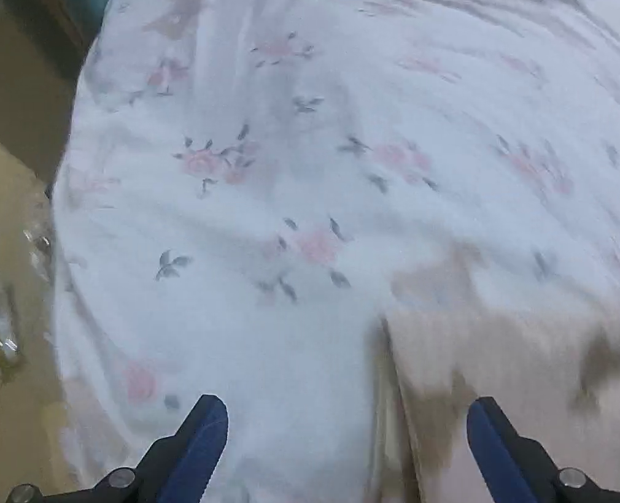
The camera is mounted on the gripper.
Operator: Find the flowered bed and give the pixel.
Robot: (344, 153)
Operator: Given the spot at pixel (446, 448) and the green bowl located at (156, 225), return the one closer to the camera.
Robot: I can't answer that: there isn't a green bowl in the photo.
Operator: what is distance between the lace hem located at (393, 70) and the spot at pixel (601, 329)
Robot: I can't find the lace hem in this picture.
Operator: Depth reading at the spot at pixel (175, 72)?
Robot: 0.274 m.
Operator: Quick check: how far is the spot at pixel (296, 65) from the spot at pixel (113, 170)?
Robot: 0.155 m.
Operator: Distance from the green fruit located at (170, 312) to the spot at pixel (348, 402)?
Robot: I can't answer that: there isn't a green fruit in the photo.
